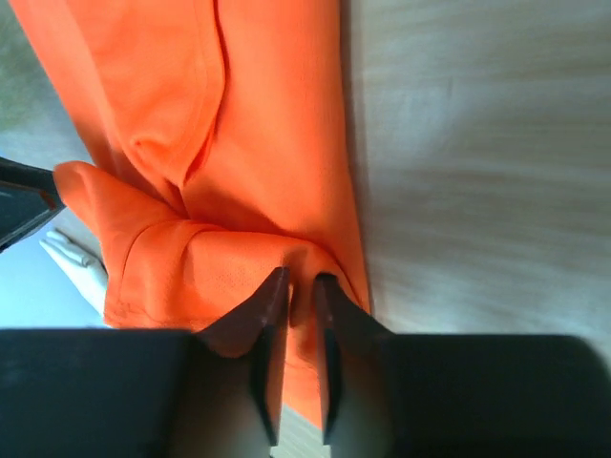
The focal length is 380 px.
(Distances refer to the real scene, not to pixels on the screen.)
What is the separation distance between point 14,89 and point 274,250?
352 millimetres

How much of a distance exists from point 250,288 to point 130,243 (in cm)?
7.0

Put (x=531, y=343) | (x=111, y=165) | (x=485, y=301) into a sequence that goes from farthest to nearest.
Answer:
(x=111, y=165), (x=485, y=301), (x=531, y=343)

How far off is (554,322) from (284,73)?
4.07 inches

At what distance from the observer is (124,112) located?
161 millimetres

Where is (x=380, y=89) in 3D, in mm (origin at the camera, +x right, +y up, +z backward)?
(20, 37, -100)

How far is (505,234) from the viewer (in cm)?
9.9

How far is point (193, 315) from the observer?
163mm

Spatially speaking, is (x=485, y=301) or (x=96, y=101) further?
(x=96, y=101)

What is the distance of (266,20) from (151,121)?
75mm

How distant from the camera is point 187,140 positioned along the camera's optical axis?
0.15 m

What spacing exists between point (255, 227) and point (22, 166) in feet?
0.63

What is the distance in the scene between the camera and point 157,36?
13.3 centimetres

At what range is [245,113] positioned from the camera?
12.7cm

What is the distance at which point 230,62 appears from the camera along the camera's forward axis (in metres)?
0.12

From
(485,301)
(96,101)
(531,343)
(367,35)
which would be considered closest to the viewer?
(531,343)

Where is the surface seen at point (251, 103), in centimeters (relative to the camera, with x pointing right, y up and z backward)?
(-1.8, 4.1, -12.2)

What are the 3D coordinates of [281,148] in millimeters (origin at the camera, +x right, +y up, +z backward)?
(-8, 26, -123)

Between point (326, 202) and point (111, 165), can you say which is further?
point (111, 165)

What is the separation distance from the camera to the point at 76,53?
18.0 centimetres

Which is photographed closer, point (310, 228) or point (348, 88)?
point (348, 88)

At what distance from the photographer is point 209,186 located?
15.9cm

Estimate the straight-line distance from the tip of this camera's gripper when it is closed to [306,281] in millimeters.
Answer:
15

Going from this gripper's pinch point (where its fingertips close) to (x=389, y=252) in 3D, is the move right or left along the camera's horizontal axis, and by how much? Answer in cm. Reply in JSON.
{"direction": "right", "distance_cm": 3.2}

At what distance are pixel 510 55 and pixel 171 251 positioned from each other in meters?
0.14

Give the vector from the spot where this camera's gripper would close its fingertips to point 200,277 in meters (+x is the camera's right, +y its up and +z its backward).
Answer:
(-0.041, -0.002, -0.006)

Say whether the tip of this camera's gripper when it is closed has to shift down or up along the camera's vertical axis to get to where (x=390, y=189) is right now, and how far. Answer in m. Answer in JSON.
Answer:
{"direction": "up", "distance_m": 0.030}
